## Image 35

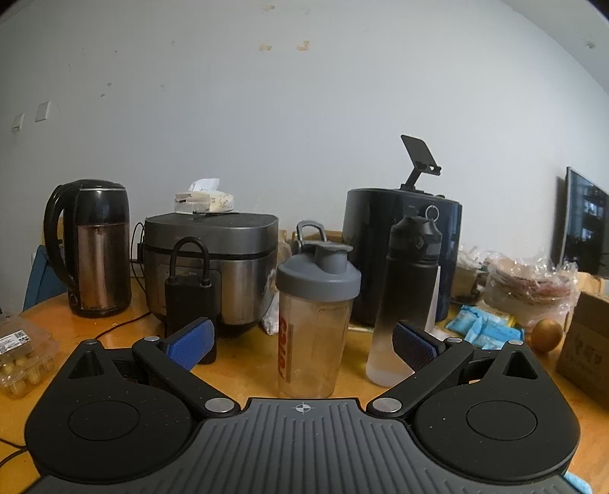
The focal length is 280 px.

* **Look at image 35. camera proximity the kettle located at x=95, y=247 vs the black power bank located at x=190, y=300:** the black power bank
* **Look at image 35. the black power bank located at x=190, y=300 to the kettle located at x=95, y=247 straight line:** 26.9 cm
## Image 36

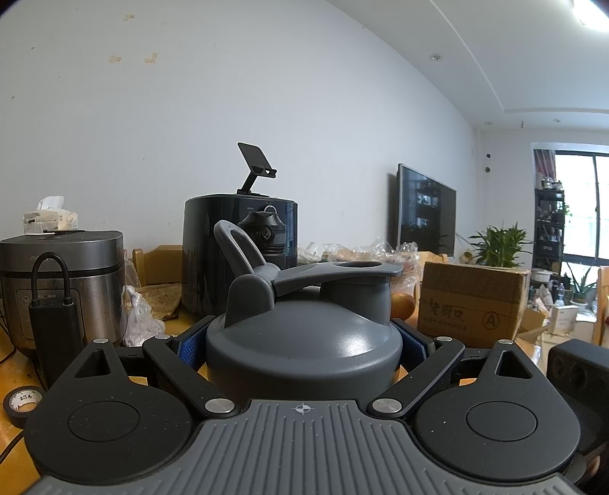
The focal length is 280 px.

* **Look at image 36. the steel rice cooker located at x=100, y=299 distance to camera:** 35.2 cm
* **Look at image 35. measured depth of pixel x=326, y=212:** 95.8 cm
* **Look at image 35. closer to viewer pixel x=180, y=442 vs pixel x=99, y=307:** pixel x=180, y=442
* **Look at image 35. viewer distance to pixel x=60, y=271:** 38.6 cm
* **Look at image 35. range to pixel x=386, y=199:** 53.7 cm
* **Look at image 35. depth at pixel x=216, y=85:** 83.4 cm
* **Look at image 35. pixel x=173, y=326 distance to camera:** 36.9 cm
